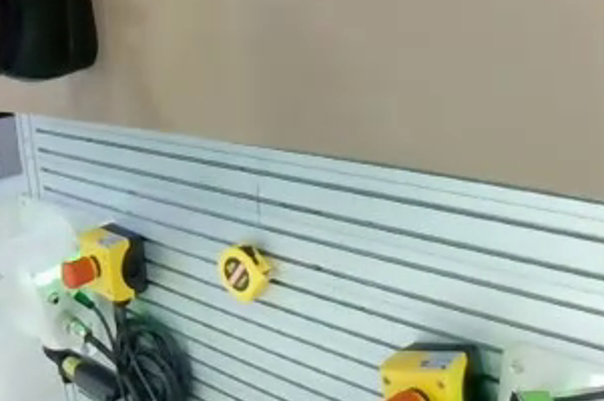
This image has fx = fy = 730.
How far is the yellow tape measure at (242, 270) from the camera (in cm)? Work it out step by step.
True size ≈ 5.9 cm
Edges: (224, 252), (261, 289)
Size in pixels = √((261 − 224)² + (289 − 252)²) = 52 px
Distance = focal length × true size ÷ size in pixels = 730 × 5.9 ÷ 52 = 82.8 cm
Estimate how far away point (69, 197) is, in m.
1.02
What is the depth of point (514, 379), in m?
0.61
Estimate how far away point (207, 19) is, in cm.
54.4
